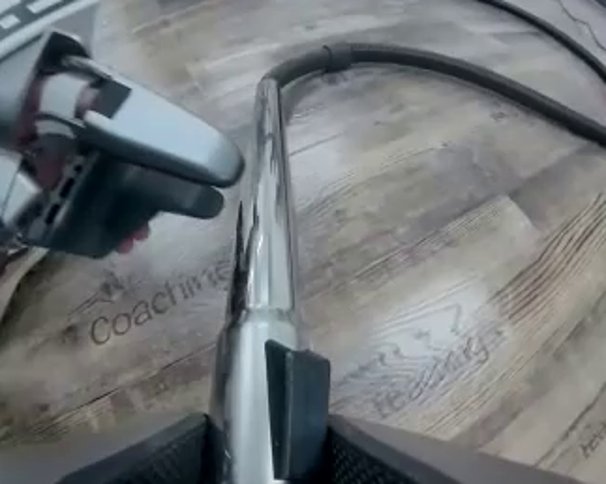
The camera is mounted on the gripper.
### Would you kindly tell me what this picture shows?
A shiny metal tube with a dark flexible hose attached lies over a wood-look floor with words printed on it, with a grey and black device at the left.

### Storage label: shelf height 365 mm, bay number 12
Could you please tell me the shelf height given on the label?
365 mm

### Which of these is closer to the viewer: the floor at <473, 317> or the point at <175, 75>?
The floor at <473, 317> is nearer.

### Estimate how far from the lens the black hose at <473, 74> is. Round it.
I'd estimate 0.47 metres.

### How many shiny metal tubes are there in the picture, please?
There is one shiny metal tube.

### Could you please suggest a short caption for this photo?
Metal tube on a wood-look floor

